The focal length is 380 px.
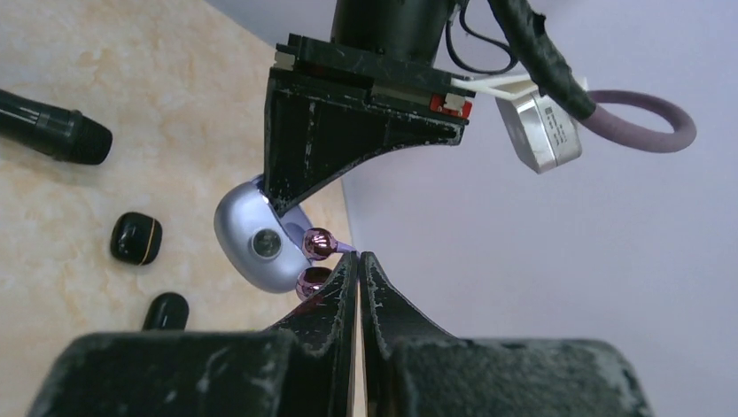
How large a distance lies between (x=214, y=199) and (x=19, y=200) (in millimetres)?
200

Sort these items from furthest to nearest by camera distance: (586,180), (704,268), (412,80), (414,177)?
(414,177), (586,180), (704,268), (412,80)

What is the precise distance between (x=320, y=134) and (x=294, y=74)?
0.108 feet

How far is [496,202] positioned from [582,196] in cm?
12.7

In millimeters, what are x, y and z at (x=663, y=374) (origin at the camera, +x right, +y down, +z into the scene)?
(371, 210, 477)

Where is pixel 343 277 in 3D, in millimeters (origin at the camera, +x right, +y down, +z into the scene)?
(-8, 21, 116)

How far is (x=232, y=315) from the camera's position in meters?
0.463

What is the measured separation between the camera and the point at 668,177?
0.505 meters

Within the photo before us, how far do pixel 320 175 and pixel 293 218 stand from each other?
30 millimetres

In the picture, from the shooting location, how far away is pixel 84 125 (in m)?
0.346

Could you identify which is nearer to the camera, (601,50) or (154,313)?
(154,313)

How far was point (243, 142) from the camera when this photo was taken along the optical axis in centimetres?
57.6

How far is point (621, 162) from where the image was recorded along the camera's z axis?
0.539 m

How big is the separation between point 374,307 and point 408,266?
2.026 feet

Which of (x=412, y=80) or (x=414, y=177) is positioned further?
(x=414, y=177)

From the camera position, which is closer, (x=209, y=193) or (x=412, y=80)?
(x=412, y=80)

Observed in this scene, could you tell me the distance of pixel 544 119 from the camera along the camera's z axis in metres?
0.188

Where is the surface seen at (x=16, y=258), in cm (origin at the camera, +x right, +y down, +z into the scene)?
(-29.0, 4.1, 31.2)

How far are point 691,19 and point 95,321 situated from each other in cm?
79.3

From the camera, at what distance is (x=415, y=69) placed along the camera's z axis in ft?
0.561

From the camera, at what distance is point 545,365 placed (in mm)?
32

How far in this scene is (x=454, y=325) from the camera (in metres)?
0.615

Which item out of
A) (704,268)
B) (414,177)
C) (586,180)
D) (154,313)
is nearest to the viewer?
(154,313)
